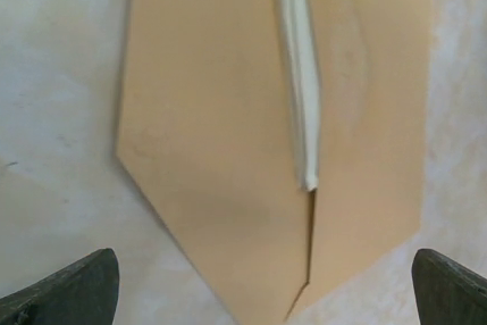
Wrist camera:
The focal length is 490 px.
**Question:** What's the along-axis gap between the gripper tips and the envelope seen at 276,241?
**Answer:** 4.4 centimetres

